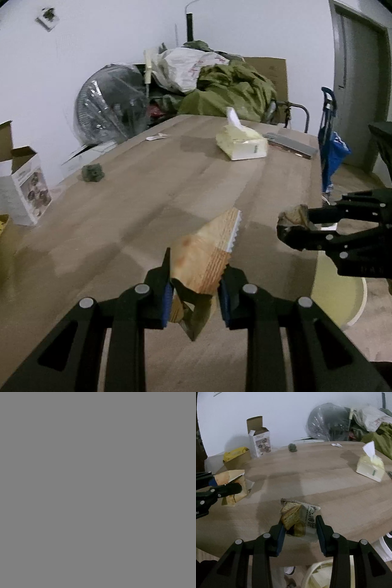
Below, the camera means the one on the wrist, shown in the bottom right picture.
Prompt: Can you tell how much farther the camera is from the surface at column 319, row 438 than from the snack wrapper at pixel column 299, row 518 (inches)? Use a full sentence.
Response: The extra depth of the surface at column 319, row 438 over the snack wrapper at pixel column 299, row 518 is 25.6 inches.

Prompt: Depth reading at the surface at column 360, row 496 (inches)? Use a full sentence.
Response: In camera coordinates, the surface at column 360, row 496 has a depth of 7.9 inches.

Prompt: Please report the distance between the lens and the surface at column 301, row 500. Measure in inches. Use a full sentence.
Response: The camera depth at the surface at column 301, row 500 is 8.9 inches.

